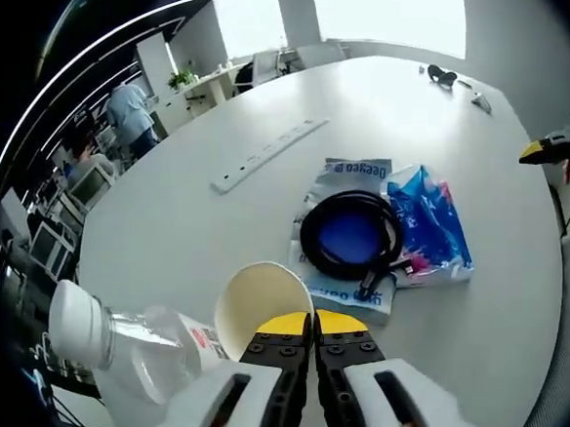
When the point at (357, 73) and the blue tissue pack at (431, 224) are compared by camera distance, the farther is the point at (357, 73).
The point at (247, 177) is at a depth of 351 mm.
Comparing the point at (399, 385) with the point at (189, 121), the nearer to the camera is the point at (399, 385).
